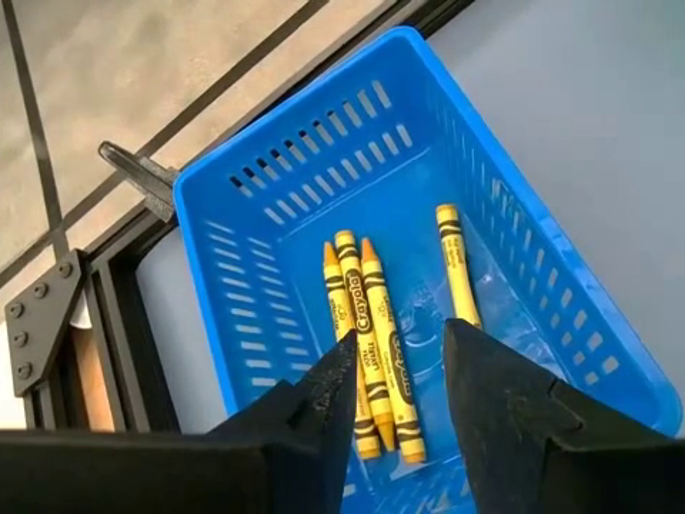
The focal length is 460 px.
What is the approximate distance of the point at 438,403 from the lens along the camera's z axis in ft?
0.58

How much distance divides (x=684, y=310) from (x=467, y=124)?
9.9cm

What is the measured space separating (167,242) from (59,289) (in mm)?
66

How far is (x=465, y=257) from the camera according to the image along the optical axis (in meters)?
0.18

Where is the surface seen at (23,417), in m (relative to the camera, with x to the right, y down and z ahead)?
(-0.183, 0.092, 0.263)

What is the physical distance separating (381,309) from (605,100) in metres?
0.13

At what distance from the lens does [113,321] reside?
9.46 inches

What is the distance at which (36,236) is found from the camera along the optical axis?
1693 mm

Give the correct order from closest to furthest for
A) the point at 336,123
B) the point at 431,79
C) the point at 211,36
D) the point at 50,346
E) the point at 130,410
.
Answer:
the point at 431,79 → the point at 336,123 → the point at 130,410 → the point at 50,346 → the point at 211,36

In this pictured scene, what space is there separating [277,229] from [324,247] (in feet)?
0.08

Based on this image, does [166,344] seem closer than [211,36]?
Yes

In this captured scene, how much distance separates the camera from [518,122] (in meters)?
0.20

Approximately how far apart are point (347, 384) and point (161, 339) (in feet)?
0.64

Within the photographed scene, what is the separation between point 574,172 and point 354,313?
0.11 meters

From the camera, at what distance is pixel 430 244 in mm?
199

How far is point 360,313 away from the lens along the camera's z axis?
7.56 inches

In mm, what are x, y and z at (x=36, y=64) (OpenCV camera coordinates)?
(-1404, -880, 2123)

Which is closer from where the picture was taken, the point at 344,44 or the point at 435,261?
the point at 435,261

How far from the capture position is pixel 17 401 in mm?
271

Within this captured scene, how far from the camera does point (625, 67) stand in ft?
0.62

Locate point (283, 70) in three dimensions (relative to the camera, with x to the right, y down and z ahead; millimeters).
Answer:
(-183, -575, 1433)

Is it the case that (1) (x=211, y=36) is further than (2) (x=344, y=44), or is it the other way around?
(1) (x=211, y=36)

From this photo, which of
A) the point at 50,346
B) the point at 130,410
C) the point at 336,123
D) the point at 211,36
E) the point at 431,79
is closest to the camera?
the point at 431,79
